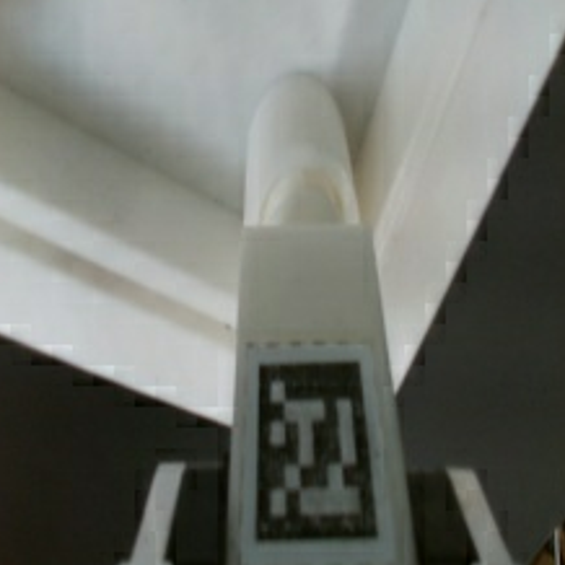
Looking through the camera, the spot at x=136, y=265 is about 11.4 cm away.
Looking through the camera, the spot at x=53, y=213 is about 10.7 cm away.
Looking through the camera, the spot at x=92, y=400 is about 17.6 cm away.
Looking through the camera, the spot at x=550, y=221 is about 15.0 cm away.
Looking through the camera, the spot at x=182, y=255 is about 11.9 cm away.
